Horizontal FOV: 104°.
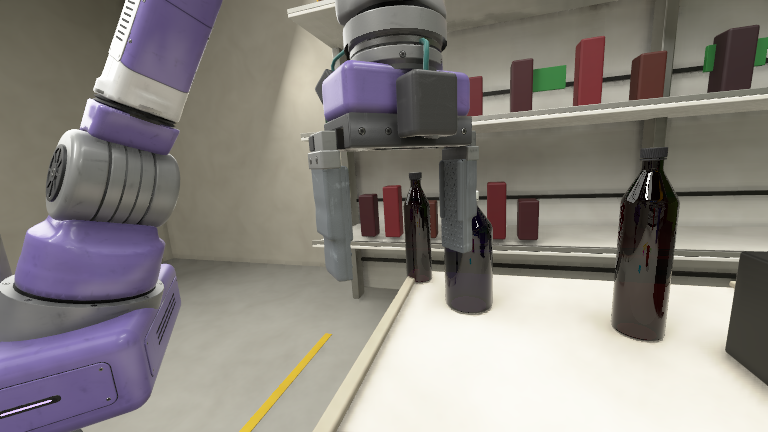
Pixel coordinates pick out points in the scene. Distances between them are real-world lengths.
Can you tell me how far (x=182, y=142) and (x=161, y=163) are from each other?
3953 mm

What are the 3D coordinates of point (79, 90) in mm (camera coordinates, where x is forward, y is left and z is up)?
(3116, 3142, 1295)

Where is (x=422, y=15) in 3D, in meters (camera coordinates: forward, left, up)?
(0.175, -0.022, 0.116)

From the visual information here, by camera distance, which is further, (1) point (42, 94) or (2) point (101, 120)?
(1) point (42, 94)

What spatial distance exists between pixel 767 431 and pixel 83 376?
30.00 inches

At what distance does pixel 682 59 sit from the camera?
1.704m

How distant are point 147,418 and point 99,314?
1555 millimetres

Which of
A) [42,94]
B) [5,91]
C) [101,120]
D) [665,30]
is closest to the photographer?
[101,120]

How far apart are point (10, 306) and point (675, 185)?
2643 millimetres

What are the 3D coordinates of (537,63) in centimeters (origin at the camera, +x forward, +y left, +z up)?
(191.8, -97.5, 96.9)

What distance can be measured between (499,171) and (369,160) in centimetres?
96.8

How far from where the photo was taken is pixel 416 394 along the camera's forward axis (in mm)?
438

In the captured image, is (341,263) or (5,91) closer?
(341,263)

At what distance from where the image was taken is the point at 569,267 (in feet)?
6.759

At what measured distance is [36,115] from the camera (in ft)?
9.236

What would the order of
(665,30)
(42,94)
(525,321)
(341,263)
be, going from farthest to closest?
1. (42,94)
2. (665,30)
3. (525,321)
4. (341,263)

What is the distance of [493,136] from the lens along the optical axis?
207.6 centimetres

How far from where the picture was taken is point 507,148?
2.064 metres

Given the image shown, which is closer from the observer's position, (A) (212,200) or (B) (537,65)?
(B) (537,65)

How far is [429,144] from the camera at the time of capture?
7.95 inches

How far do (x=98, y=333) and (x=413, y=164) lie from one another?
82.24 inches

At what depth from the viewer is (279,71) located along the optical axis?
3069 mm

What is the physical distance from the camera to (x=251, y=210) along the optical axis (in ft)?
11.515
